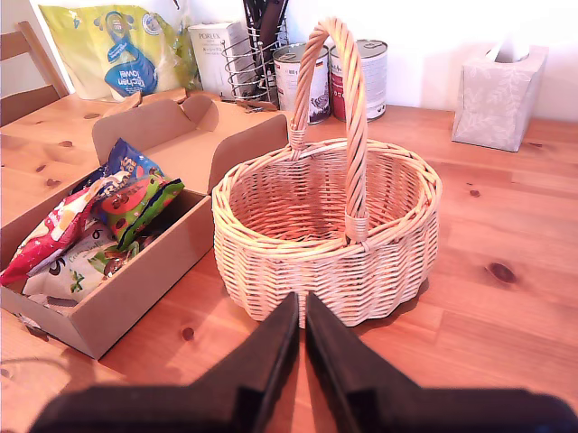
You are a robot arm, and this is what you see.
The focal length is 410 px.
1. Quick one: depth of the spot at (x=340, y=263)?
12.9 inches.
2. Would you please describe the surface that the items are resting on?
The items are resting on a wooden table with visible knots and grain.
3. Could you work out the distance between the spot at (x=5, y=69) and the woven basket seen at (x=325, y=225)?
40.3 inches.
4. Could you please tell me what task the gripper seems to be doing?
The gripper seems to be getting ready to handle the items on the table, perhaps moving snack packets between the cardboard box and the basket.
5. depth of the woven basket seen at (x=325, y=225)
19.6 inches.
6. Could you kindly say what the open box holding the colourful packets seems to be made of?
The open box seems to be made of brown cardboard.
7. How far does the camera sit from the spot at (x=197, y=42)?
33.2 inches.
